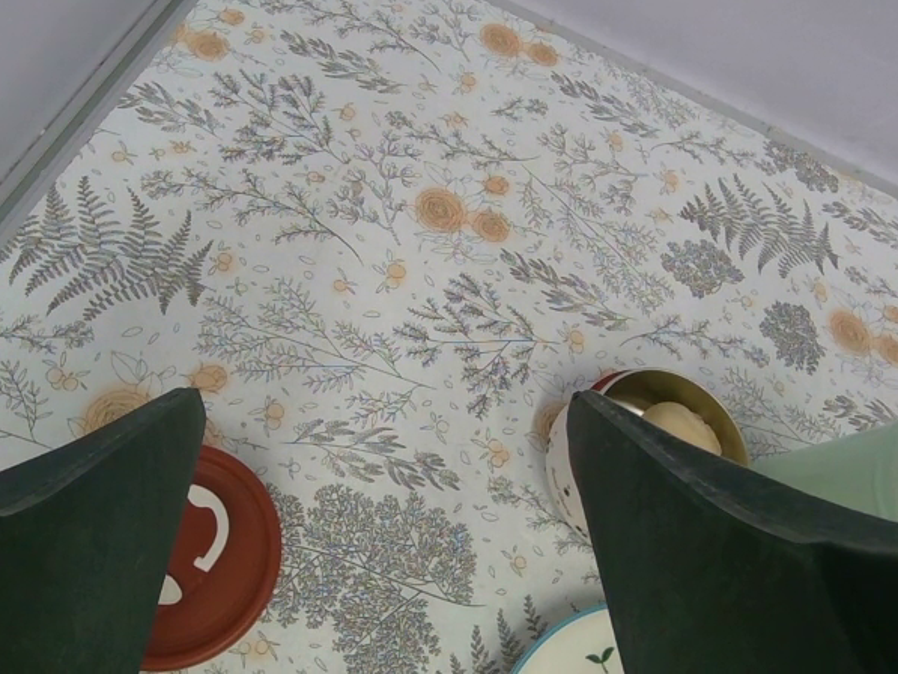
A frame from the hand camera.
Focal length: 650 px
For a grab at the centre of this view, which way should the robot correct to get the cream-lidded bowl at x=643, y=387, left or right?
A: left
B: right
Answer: B
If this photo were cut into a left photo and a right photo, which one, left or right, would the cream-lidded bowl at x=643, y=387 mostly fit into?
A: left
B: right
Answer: B
